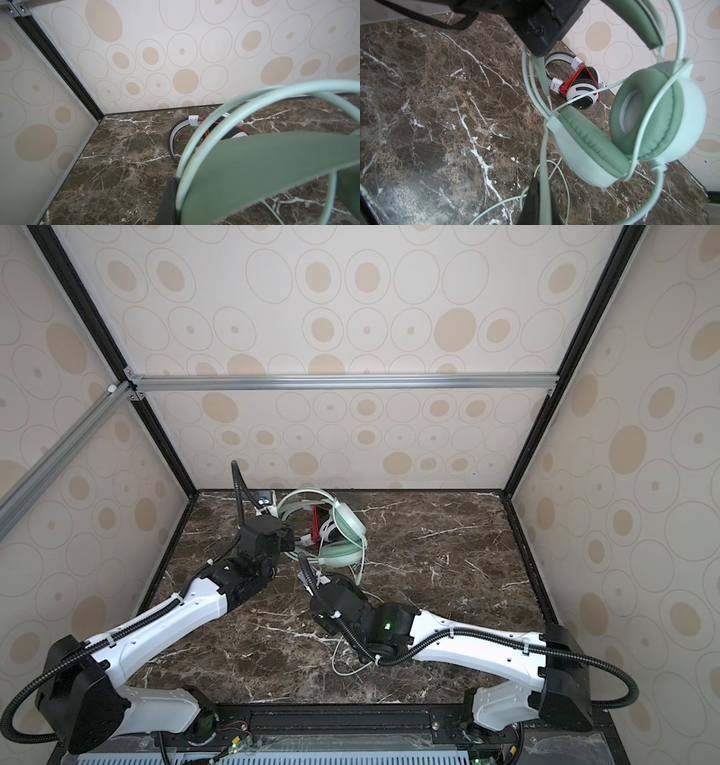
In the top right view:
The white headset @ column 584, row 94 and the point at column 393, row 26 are 0.560 m apart.
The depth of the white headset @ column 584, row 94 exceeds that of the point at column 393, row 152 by 0.126 m.
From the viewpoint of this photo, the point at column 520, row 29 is 0.105 m away.
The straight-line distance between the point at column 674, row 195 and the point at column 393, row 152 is 0.787 m.
